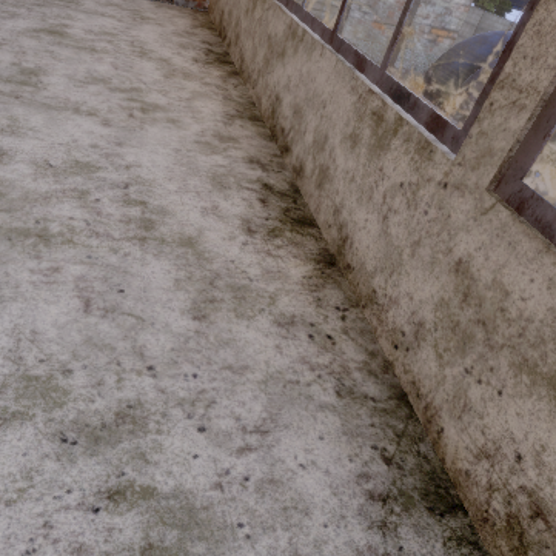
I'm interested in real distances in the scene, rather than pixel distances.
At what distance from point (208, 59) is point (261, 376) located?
4.15 metres

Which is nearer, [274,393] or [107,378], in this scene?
[107,378]

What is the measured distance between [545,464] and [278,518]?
73cm

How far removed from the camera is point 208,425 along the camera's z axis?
5.42 feet

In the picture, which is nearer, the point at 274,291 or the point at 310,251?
the point at 274,291

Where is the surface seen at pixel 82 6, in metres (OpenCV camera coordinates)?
(-2.40, -3.34, 5.44)

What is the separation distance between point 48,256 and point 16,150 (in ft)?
3.26

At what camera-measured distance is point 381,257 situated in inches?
89.2

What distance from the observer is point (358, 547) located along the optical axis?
1529 millimetres

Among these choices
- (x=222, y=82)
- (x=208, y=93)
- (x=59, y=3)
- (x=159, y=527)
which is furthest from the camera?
(x=59, y=3)

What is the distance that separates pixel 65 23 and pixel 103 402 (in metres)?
4.74

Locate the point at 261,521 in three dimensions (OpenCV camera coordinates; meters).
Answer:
(-0.06, 0.68, 1.48)

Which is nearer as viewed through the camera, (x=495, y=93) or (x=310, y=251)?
(x=495, y=93)

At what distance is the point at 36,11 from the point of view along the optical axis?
4812mm

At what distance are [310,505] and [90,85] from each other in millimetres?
3368

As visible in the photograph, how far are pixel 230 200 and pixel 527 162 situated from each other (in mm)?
1582

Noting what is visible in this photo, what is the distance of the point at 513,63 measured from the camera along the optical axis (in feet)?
5.36

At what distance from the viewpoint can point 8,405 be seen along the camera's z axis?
57.4 inches

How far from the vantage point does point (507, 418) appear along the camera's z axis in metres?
1.61

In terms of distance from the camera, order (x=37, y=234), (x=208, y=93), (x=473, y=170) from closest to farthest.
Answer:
1. (x=473, y=170)
2. (x=37, y=234)
3. (x=208, y=93)

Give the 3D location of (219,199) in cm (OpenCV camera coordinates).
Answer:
(-35, -46, 279)

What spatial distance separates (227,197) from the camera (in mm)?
2826

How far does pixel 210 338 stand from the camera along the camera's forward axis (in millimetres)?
1948
